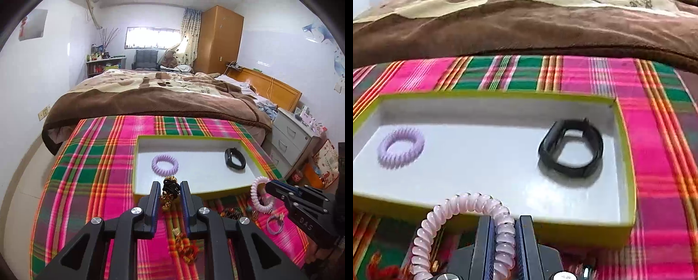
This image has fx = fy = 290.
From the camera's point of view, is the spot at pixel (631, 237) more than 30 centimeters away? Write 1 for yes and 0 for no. 0
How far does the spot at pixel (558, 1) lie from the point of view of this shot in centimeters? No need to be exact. 88
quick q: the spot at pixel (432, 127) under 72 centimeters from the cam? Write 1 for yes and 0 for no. 1
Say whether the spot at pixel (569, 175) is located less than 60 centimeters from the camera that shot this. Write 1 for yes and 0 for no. 1
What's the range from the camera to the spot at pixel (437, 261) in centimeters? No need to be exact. 19
